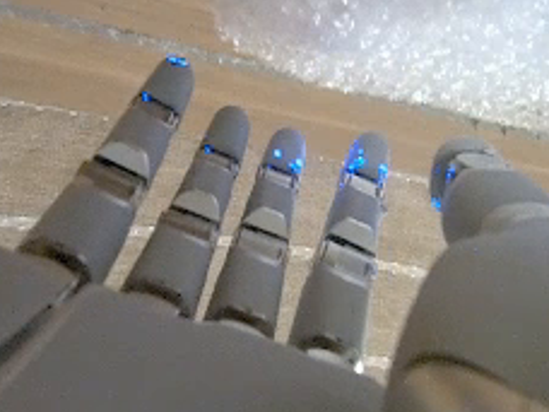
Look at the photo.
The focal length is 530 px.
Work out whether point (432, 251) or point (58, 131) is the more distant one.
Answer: Point (432, 251) is more distant.
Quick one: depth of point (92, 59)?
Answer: Somewhere near 324 mm.
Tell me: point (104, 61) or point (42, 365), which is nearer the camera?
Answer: Closer: point (42, 365)
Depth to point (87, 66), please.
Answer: The depth is 343 mm.
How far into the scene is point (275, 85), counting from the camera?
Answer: 328 mm from the camera.
